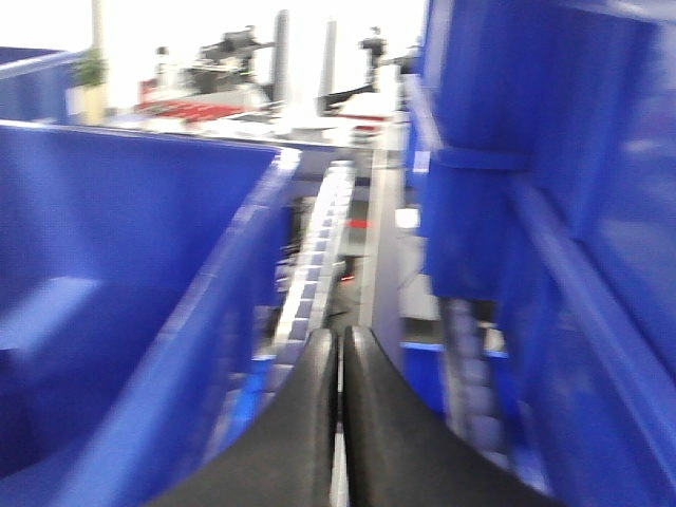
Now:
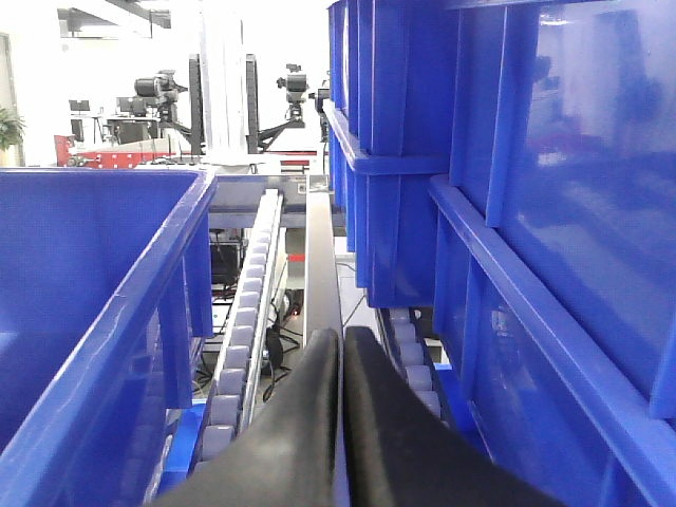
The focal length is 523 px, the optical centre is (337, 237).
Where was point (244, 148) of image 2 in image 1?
[317, 110]
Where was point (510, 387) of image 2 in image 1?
[571, 401]
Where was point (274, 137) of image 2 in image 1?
[348, 100]
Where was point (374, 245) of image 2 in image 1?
[444, 235]
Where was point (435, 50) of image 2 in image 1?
[534, 42]
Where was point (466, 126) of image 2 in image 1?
[557, 127]
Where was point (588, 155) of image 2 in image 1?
out of view
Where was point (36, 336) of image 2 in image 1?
[121, 285]
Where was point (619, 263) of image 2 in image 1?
out of view
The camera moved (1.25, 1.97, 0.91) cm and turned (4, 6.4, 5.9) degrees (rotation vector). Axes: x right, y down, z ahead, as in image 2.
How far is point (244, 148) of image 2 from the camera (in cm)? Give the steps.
Same point in image 1: (317, 110)
Lens distortion: small
Without the rotation = (317, 110) rotated by (-4, -6.4, -5.9) degrees = (248, 153)
Parallax in y = 153 - 148 = 5 px, too small to triangulate
Estimated depth: about 236.5 cm
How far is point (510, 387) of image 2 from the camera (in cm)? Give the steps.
Same point in image 1: (571, 401)
Lens distortion: small
Without the rotation = (571, 401) rotated by (-4, -6.4, -5.9) degrees = (525, 412)
Parallax in y = 412 - 387 = 25 px
Pixels from centre = 412 - 237 = 175 px
Depth = (focal length * move down - pixels from centre * move ahead) / parallax = (523 * 1.97 - 175 * 0.91) / 25 = (1030.31 - 159.25) / 25 = 871.06 / 25 = 34.8 cm
